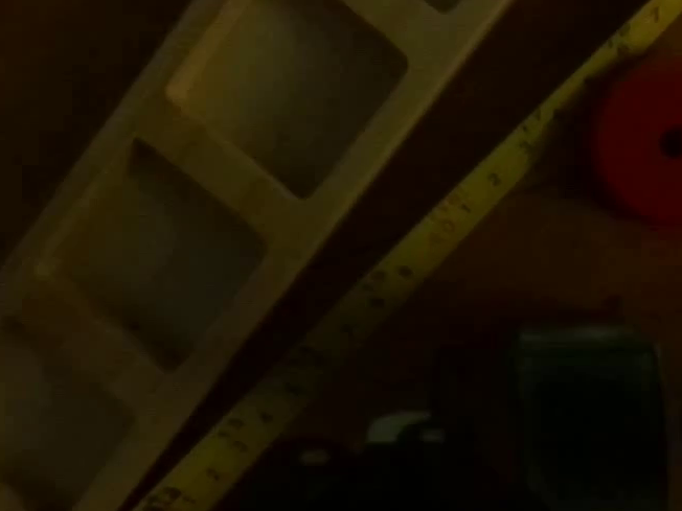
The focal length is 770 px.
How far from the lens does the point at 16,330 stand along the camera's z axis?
0.633ft

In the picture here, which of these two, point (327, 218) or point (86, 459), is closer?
point (327, 218)

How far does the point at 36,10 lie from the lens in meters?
0.20

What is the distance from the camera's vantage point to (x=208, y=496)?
0.640 ft

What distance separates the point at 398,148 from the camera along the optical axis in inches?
7.08

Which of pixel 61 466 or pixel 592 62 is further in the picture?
pixel 61 466

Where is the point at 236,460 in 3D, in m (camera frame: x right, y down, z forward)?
(-0.025, 0.051, 0.193)

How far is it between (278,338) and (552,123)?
0.271ft

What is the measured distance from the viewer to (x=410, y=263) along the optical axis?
0.590ft

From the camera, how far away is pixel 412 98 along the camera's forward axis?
0.555 ft

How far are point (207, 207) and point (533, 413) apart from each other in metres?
0.09

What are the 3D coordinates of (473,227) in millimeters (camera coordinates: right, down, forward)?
(31, -7, 179)

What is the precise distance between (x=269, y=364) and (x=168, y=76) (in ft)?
0.23

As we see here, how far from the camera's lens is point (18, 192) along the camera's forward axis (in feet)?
0.65

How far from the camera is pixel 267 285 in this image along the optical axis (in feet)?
0.58

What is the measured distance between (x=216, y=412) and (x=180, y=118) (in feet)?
0.23
